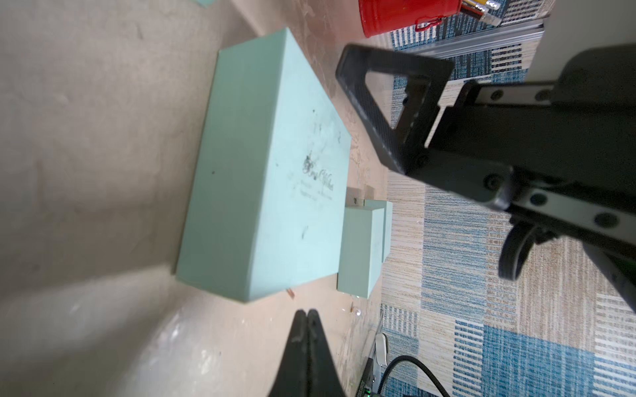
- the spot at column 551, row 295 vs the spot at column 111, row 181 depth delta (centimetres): 43.1
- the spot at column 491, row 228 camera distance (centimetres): 55.5
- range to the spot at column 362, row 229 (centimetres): 23.3
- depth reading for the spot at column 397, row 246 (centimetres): 65.9
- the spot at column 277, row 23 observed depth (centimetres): 13.4
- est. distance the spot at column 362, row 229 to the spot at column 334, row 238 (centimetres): 10.8
